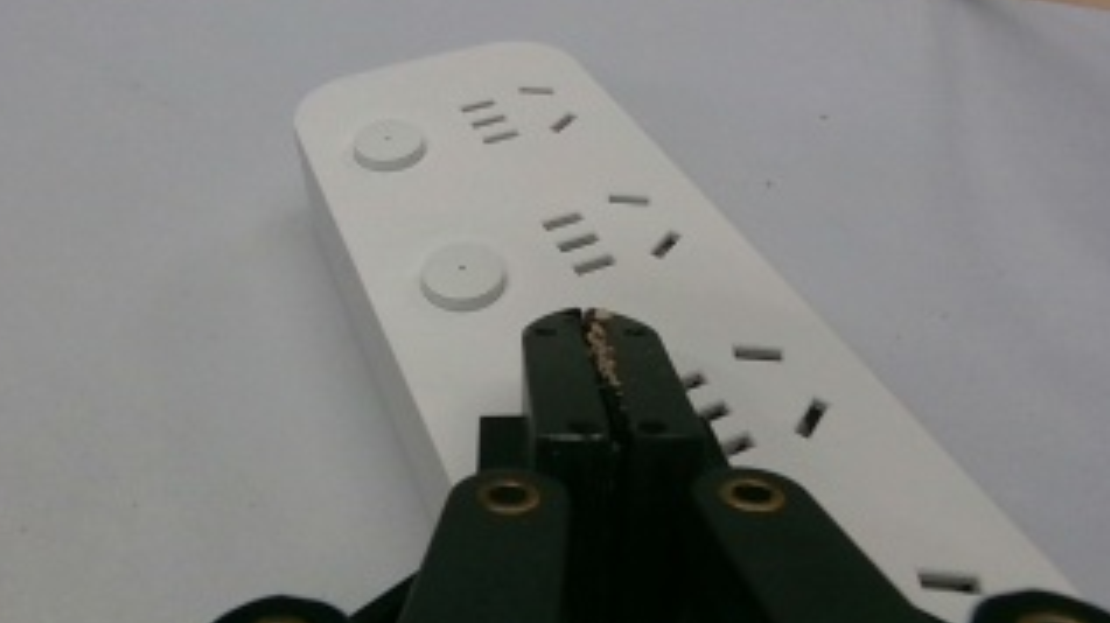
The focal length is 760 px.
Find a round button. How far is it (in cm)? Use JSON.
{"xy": [463, 274], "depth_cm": 12.9}
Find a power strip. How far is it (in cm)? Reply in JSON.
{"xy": [505, 204], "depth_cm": 14.2}
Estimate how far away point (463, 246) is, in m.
0.13
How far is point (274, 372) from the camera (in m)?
0.16
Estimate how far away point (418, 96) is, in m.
0.17
